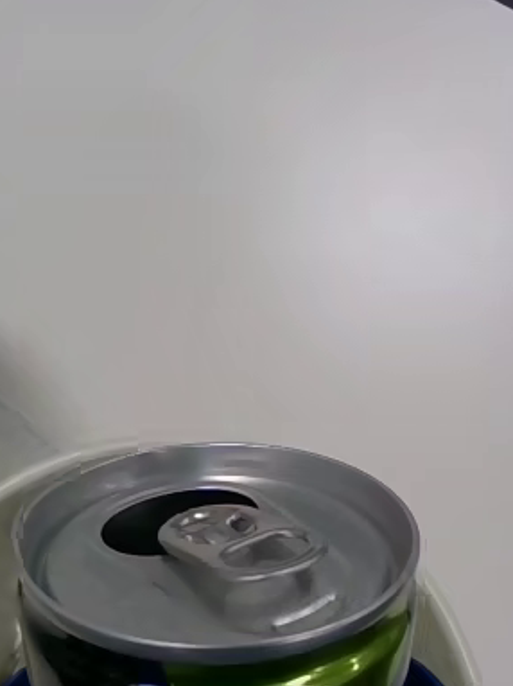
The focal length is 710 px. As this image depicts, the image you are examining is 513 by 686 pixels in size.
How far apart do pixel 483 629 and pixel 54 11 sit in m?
0.647

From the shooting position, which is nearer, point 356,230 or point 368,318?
point 368,318

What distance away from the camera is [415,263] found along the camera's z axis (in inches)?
23.23

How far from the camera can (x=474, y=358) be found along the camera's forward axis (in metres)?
0.550

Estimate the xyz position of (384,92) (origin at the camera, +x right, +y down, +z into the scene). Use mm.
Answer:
(116, -226, 680)

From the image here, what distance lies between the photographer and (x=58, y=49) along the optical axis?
0.666 metres

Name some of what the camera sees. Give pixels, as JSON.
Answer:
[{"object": "can", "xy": [217, 602]}]

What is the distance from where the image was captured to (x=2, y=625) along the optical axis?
27.6 cm

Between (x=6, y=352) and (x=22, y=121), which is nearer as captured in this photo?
(x=6, y=352)

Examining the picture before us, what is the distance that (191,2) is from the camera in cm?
71.2

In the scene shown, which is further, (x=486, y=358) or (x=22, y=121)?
(x=22, y=121)

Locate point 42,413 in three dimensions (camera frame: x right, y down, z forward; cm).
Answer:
(-15.3, 5.1, 49.5)

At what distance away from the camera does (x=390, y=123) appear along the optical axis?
662mm

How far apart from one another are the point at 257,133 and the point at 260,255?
5.07 inches

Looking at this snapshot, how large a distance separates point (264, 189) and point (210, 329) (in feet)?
0.472

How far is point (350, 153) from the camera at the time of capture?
2.103 feet

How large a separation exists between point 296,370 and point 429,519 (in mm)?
142

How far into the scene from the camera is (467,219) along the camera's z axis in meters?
0.616
